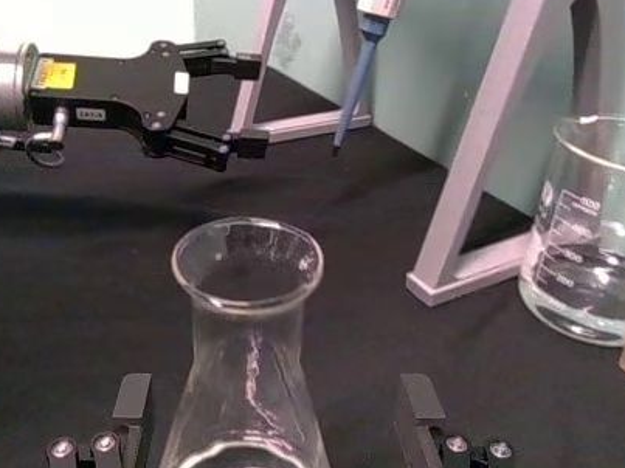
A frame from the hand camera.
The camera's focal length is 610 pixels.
Question: depth of the surface at column 61, row 48
Answer: The depth is 1.020 m.

Question: The surface at column 163, row 275 — depth?
Answer: 0.415 m, roughly.

Question: Say how much deeper the surface at column 354, row 270 sits than the flask at column 244, row 402.
Answer: That's about 0.254 m.

Question: Could you tell me how far apart the surface at column 326, row 5 and the flask at column 244, row 402 really are?
Answer: I get 0.624 m.

Question: what depth is the surface at column 377, row 99 at
Answer: 0.671 m.

Question: The surface at column 5, row 73 further away than the surface at column 174, row 196?
Answer: No.

Question: depth of the surface at column 326, row 5
Answer: Its depth is about 0.717 m.

